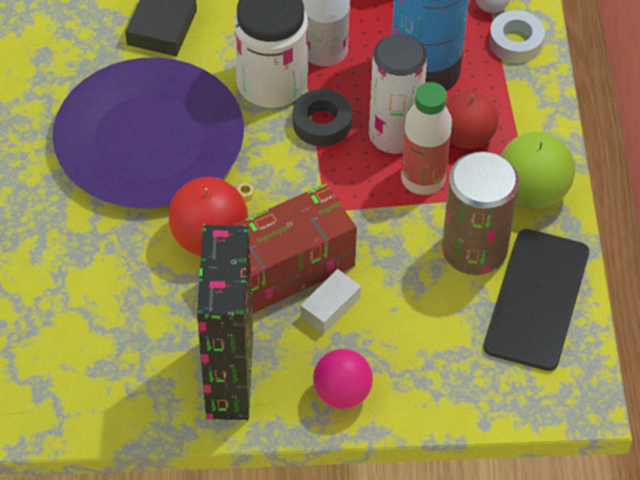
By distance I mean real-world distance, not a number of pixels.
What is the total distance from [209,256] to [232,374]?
0.118m

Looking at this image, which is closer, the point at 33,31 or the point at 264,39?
the point at 264,39

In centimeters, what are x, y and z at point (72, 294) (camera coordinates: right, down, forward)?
(-24.2, 5.3, 179.6)

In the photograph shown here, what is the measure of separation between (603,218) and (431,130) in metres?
1.252

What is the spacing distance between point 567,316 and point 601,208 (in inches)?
49.03

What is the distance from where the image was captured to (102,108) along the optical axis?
1.920 metres

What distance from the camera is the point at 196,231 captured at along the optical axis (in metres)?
1.770

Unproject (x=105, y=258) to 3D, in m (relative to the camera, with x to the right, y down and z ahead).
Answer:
(-0.213, 0.018, 1.820)

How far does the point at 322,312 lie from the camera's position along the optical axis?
176.1 cm

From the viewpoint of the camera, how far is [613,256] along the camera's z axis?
2942mm

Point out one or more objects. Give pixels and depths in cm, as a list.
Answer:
- ball (342,378): 168.4 cm

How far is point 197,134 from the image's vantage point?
6.249 ft

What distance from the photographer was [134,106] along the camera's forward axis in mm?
1925

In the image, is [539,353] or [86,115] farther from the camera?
[86,115]

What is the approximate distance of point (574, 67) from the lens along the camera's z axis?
3.166 metres

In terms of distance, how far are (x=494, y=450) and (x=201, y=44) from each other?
1.859 ft

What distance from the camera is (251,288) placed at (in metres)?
1.747

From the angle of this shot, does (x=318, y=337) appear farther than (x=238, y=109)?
No
